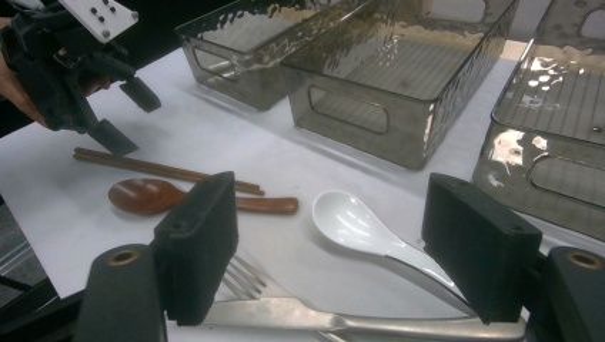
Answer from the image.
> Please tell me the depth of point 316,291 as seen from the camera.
about 219 millimeters
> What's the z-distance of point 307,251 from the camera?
about 242 millimeters
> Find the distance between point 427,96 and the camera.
about 354 millimeters
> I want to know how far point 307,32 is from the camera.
about 377 millimeters
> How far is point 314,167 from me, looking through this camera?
about 304 millimeters
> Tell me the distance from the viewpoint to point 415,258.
about 212 millimeters
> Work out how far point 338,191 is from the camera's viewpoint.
about 253 millimeters
